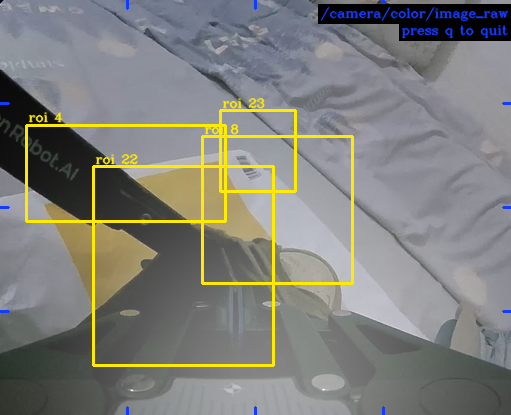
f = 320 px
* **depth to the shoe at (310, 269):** 27.3 cm
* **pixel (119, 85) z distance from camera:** 41.5 cm
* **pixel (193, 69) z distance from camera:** 59.9 cm
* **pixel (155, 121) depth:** 39.2 cm
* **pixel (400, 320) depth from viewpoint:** 32.9 cm
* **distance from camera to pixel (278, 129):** 57.1 cm
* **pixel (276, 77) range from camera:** 73.2 cm
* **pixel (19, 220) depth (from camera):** 18.7 cm
